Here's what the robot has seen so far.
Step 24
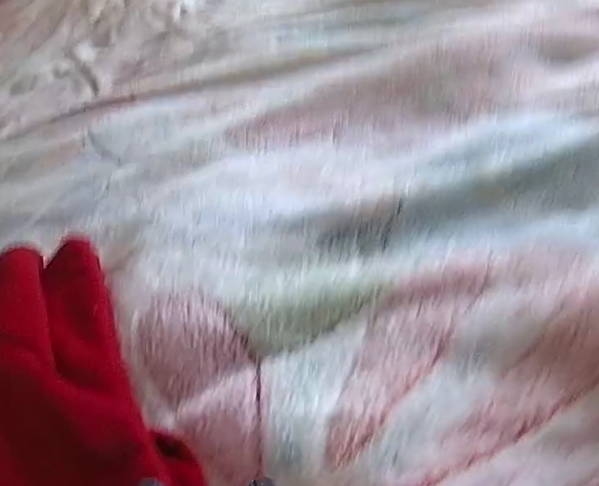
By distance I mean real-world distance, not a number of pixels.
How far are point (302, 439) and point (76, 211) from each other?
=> I'd say 13.1 in.
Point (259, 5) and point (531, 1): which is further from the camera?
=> It would be point (259, 5).
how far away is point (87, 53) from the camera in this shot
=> Estimated at 42.8 in.
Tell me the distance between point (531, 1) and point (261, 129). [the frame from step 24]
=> About 11.5 in.
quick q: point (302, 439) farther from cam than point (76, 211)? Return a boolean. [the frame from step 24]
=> false
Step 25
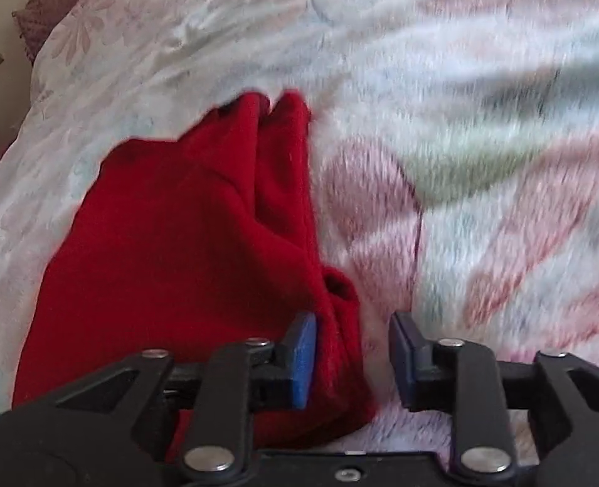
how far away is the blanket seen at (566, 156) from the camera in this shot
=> I'd say 6.9 in.
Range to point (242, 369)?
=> It's about 3.4 in away.
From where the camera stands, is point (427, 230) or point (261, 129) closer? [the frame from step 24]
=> Point (427, 230), it seems.
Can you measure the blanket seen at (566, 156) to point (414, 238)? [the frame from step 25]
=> Somewhere around 3.1 in.
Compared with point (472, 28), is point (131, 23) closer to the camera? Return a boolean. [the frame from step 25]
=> false
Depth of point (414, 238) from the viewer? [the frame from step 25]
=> Its depth is about 7.7 in.
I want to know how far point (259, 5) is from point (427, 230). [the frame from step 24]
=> Roughly 27.8 in.
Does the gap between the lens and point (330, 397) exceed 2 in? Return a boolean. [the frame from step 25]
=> true
